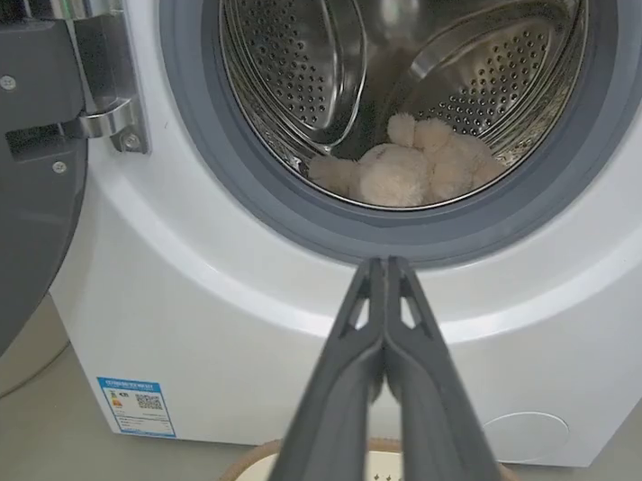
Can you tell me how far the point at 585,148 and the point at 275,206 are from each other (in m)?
0.252

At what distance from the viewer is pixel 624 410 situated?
0.441 meters

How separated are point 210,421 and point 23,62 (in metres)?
0.414

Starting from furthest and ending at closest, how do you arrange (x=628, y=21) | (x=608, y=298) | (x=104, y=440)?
(x=104, y=440) > (x=608, y=298) > (x=628, y=21)

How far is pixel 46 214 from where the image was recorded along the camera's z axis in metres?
0.319

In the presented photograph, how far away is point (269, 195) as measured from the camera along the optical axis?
0.375 meters

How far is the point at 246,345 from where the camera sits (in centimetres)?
45.1

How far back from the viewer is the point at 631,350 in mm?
387

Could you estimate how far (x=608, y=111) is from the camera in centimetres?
28.8

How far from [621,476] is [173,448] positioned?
0.598 m

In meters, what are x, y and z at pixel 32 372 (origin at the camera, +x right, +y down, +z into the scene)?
(-0.416, 0.194, 0.699)

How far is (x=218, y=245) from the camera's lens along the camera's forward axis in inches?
16.11

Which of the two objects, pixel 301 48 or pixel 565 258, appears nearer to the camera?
pixel 565 258

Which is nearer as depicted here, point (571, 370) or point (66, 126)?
point (66, 126)

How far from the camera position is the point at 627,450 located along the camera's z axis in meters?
0.554

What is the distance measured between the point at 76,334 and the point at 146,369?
0.075 m

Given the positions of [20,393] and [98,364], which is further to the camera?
[20,393]

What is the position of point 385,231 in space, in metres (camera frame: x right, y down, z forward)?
(0.062, -0.008, 0.416)

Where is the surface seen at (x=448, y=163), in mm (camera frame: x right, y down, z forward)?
(164, -100, 551)

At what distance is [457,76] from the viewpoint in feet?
2.128

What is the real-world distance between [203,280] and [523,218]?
0.934 feet

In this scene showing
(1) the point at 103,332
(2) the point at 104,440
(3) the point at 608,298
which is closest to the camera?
(3) the point at 608,298

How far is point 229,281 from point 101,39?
0.701ft
